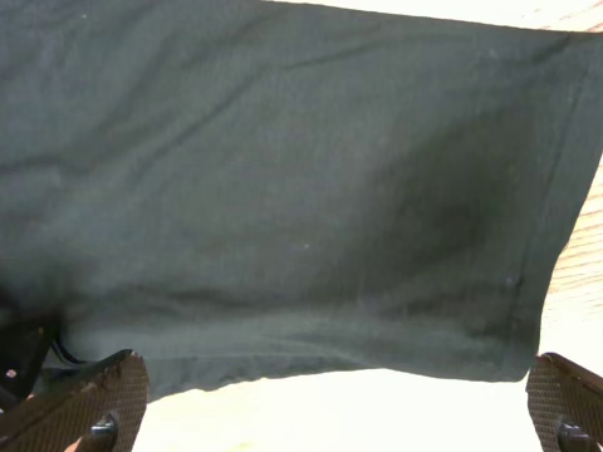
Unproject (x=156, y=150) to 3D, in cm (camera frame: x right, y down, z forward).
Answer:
(-11.1, -5.9, 32.6)

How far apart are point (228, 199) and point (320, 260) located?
8.5 centimetres

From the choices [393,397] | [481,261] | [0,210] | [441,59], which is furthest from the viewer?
[0,210]

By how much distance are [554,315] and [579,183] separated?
0.292 feet

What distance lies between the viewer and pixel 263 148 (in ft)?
0.973

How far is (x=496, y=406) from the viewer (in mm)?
286

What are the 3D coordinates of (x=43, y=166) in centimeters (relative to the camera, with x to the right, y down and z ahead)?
(-22.0, -5.1, 36.7)

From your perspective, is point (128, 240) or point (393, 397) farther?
point (128, 240)

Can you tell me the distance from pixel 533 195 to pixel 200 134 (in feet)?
0.771

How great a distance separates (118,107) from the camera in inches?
12.90

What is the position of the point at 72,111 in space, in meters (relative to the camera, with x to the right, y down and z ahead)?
(-0.184, -0.093, 0.343)

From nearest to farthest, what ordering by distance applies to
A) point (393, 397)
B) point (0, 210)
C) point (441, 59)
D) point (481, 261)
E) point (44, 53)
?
point (441, 59)
point (481, 261)
point (393, 397)
point (44, 53)
point (0, 210)

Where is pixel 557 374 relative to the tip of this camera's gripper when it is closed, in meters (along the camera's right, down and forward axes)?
(0.044, -0.004, -0.015)

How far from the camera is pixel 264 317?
0.324 meters

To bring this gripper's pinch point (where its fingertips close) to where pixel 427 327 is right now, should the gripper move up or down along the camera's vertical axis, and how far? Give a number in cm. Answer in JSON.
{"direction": "down", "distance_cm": 3.7}

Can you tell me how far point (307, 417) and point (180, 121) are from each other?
26.0cm

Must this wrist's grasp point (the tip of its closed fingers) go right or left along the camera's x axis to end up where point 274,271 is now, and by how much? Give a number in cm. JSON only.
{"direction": "left", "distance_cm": 2.8}

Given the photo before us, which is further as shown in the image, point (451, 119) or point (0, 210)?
point (0, 210)

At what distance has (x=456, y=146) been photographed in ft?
0.827

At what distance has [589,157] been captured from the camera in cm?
22.8

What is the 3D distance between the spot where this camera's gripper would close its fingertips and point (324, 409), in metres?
0.269

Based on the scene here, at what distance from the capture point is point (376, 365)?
0.992 ft

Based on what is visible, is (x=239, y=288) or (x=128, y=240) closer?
(x=239, y=288)

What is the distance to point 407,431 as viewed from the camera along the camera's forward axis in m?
0.316

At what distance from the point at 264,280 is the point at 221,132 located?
0.383 ft

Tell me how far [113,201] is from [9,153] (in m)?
0.110

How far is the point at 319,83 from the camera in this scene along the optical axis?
0.272m
